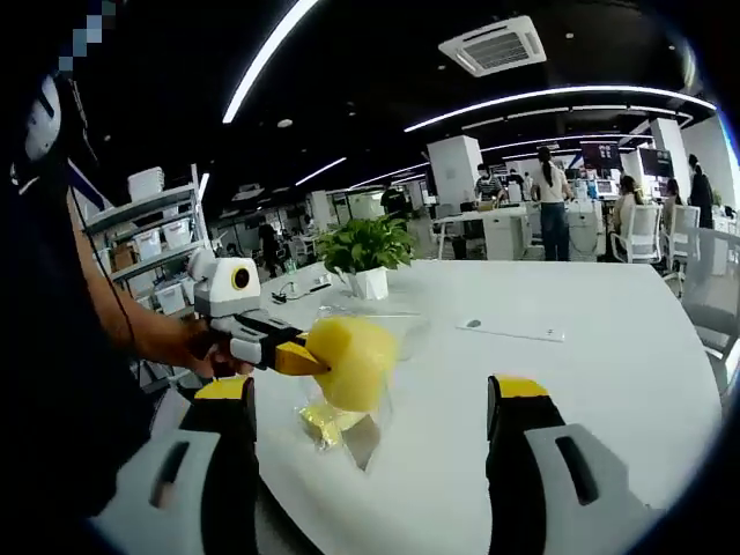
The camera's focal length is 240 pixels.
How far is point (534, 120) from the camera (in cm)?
352.8
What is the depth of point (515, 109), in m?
3.125
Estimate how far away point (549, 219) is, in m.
2.062
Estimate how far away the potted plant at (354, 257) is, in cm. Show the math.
Physical size ≈ 36.0 cm
Edges: (319, 257), (411, 257)
Size in pixels = 411 - 319 = 92 px
Depth = focal length × physical size / size in pixels = 240 × 36.0 / 92 = 93.9 cm
